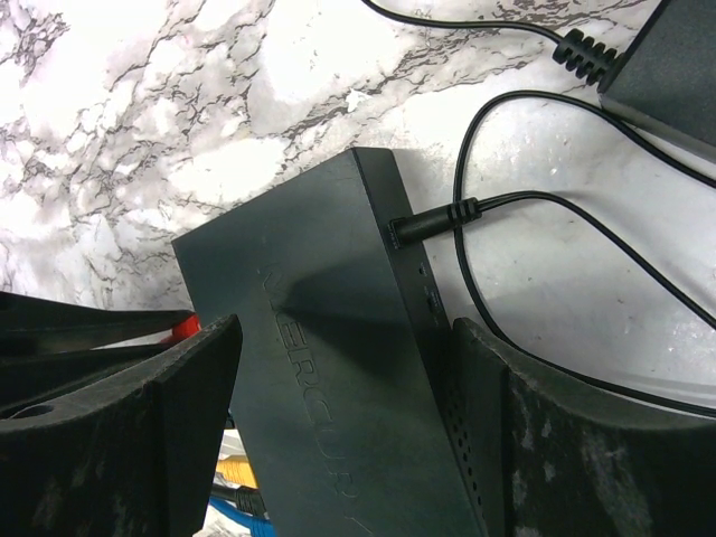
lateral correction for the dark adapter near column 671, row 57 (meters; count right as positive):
+0.065
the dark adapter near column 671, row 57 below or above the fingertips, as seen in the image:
above
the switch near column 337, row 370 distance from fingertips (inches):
0.6
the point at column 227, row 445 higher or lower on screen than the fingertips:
lower
